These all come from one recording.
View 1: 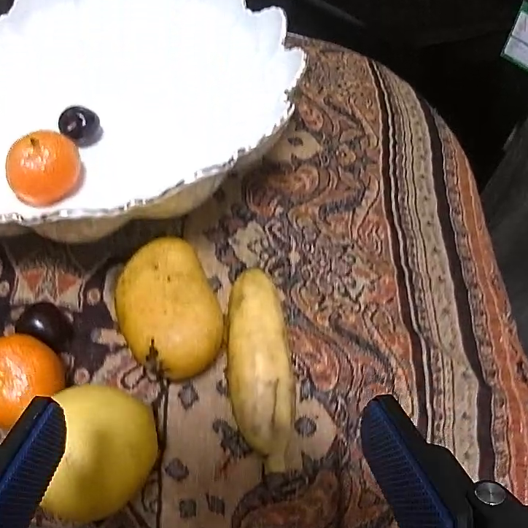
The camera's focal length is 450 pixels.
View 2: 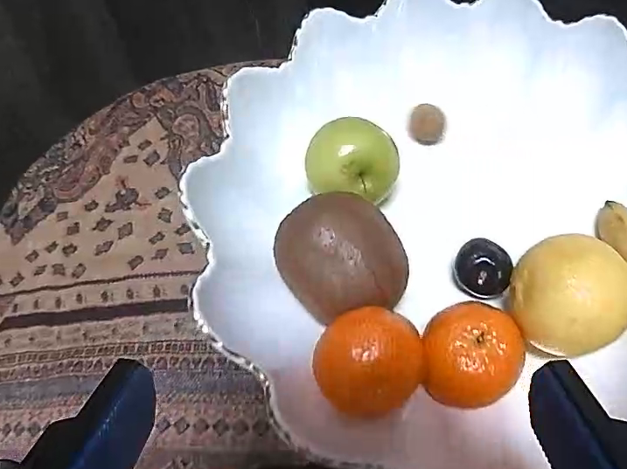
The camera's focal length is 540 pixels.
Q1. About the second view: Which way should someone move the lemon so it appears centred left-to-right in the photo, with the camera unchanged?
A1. Left.

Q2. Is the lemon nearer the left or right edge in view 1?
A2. Left.

